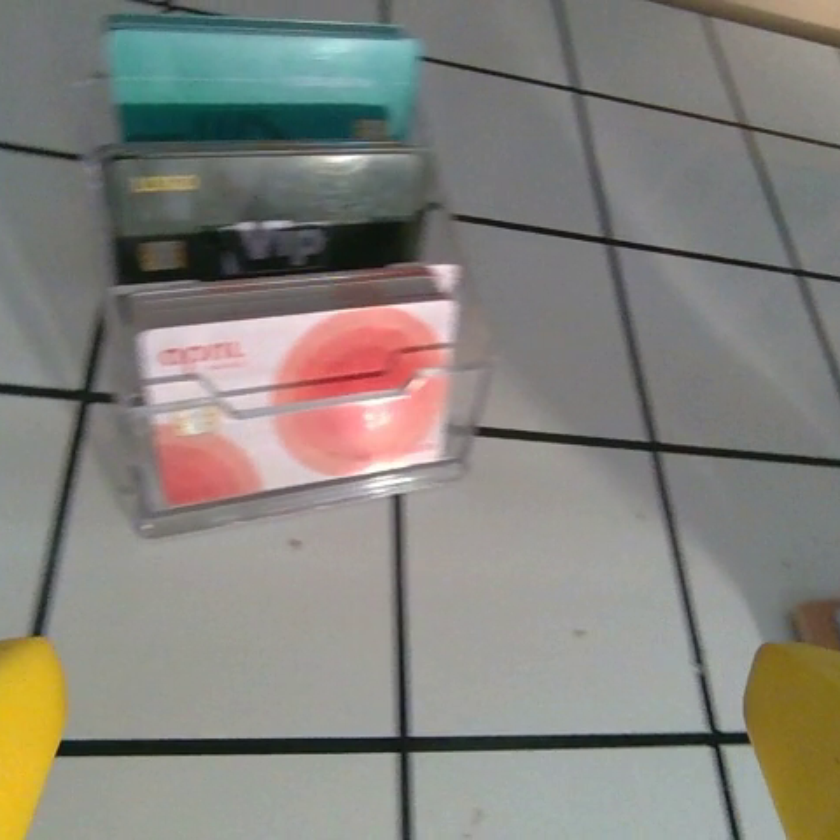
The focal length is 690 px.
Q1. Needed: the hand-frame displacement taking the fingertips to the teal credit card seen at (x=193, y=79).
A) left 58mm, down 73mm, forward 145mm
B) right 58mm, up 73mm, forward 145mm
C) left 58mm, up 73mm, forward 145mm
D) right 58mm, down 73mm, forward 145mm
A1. C

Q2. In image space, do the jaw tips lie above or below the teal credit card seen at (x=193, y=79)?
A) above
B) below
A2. B

